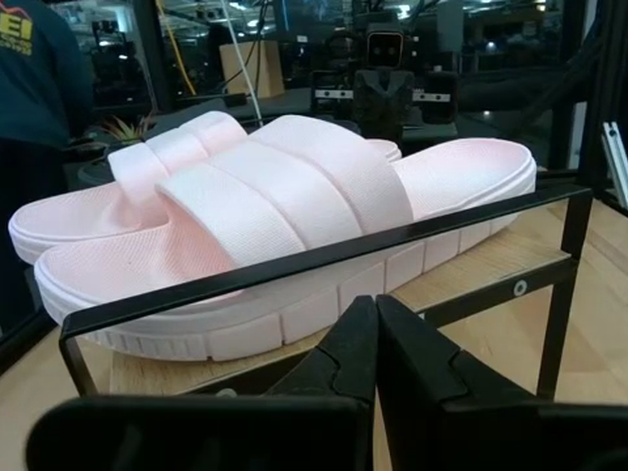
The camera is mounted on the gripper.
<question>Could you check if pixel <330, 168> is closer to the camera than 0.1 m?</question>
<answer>No.</answer>
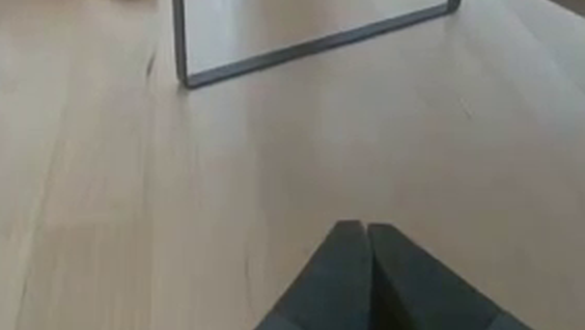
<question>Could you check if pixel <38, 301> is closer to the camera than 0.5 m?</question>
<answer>Yes.</answer>
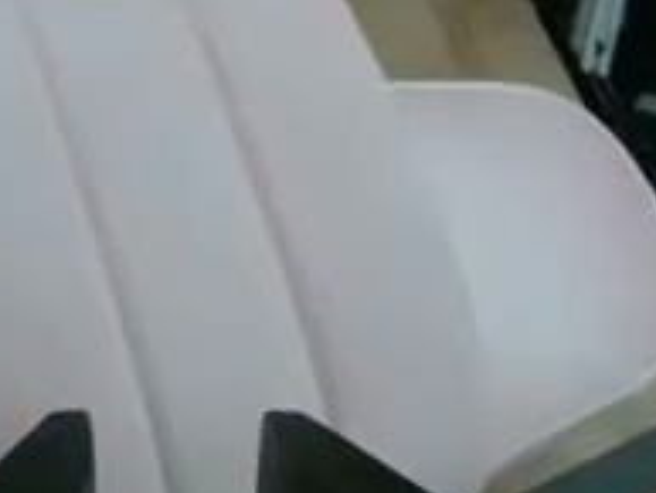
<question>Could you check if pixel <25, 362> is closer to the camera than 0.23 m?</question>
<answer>Yes.</answer>
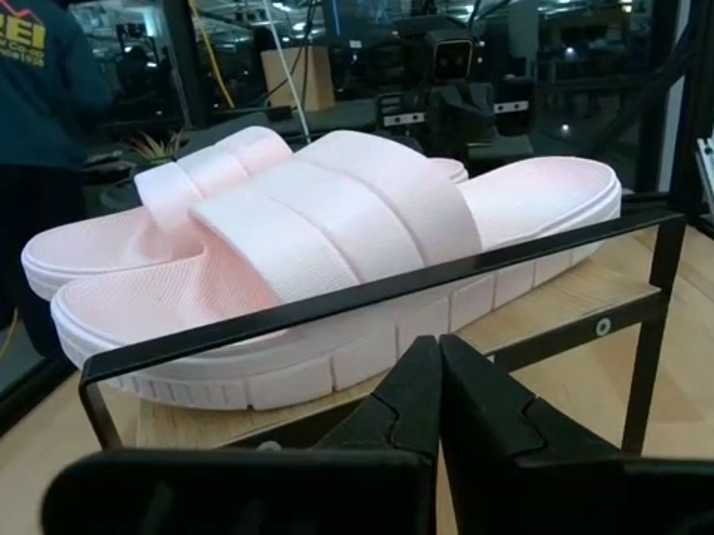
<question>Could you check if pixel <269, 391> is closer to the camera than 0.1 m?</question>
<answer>No.</answer>
